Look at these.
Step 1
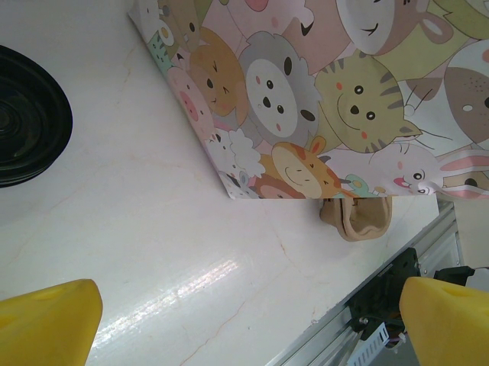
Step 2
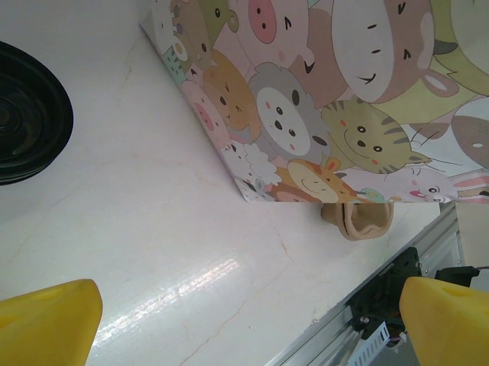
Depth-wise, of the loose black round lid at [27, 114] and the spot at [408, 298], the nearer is the spot at [408, 298].
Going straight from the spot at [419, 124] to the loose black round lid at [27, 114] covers 9.6 in.
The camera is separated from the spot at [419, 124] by 5.6 in.
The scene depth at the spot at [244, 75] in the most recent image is 7.9 in.
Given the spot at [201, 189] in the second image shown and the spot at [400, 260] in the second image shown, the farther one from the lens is the spot at [400, 260] in the second image shown.
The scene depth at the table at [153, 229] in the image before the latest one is 11.0 in.
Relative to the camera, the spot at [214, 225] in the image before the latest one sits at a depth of 12.5 in.
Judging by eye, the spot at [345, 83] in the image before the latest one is 5.8 in from the camera.
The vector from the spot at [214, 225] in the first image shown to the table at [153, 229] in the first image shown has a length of 2.5 in.
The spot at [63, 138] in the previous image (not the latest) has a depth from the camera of 8.0 in.
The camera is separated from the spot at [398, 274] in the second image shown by 19.4 in.
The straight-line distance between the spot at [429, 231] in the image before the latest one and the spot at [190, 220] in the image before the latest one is 20.8 in.
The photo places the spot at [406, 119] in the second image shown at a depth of 5.7 in.
